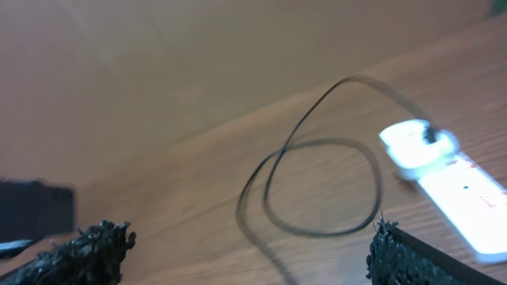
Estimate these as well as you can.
(1) Operator check: the white adapter at pixel (467, 194) left or right of TCP?
Solution: right
(2) What is the depth gap between the gripper fingertips and the white adapter at pixel (467, 194), along the approach direction only?
Solution: 0.164 meters
